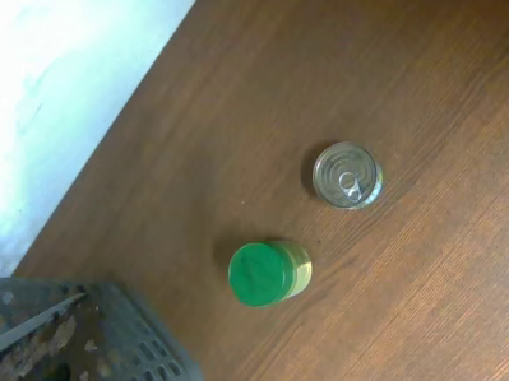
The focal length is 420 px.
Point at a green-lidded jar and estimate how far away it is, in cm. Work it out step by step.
Pixel: (272, 266)
Endpoints: (266, 243), (273, 302)
Size in pixels = √((273 − 266)² + (302 − 243)²) = 59 px
True size ≈ 6.0 cm
Depth = focal length × true size / size in pixels = 420 × 6.0 / 59 = 42.7 cm
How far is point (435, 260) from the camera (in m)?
0.45
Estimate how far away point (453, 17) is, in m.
0.48
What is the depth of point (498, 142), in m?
0.45
